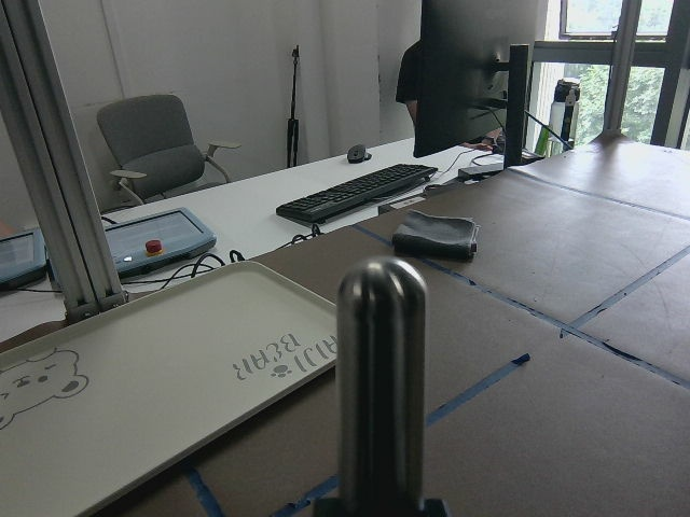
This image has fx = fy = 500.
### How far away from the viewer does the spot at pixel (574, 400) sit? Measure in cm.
44.4 centimeters

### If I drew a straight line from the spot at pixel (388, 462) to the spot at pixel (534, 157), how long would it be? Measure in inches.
51.9 inches

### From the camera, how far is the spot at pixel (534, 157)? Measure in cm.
129.3 centimeters

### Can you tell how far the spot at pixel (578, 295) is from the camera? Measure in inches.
23.7 inches

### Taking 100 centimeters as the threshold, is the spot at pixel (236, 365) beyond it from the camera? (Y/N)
N

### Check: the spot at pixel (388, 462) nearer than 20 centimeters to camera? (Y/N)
Y

